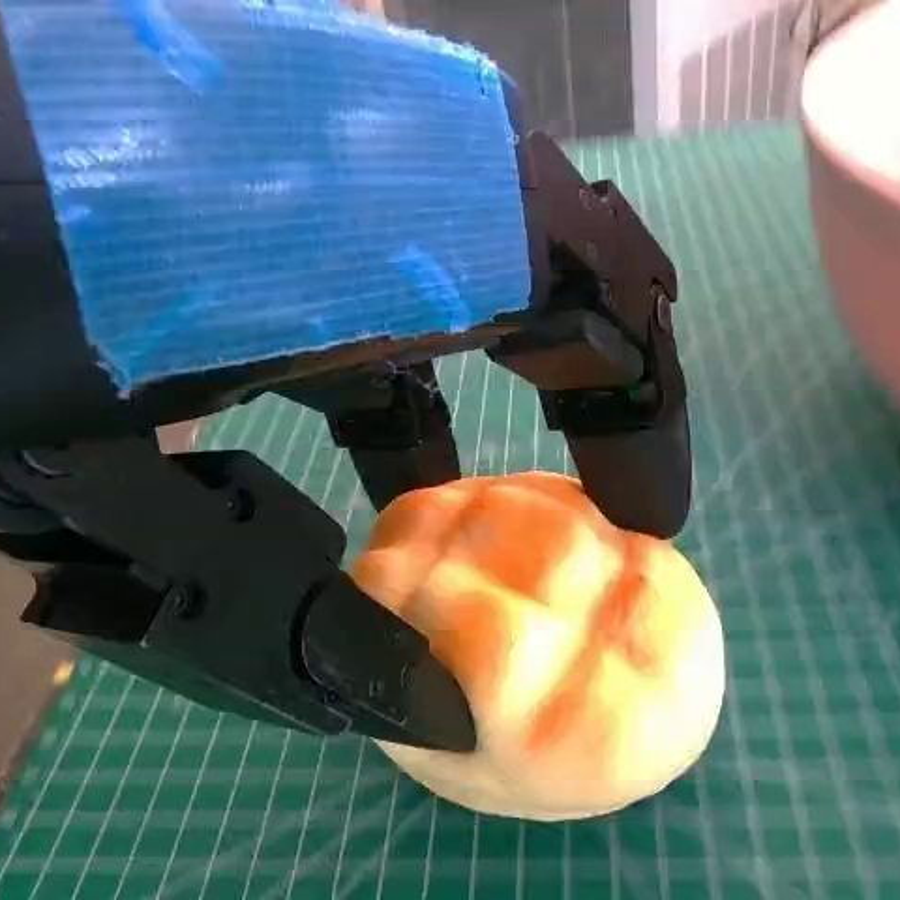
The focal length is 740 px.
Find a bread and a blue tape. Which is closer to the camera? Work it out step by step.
Bread: at (570, 623), depth ≈ 11.8 cm
Blue tape: at (270, 126), depth ≈ 5.9 cm
Depths: 5.9 < 11.8
Answer: blue tape
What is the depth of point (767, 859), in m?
0.143
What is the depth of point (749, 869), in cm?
14.2
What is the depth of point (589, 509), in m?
0.133
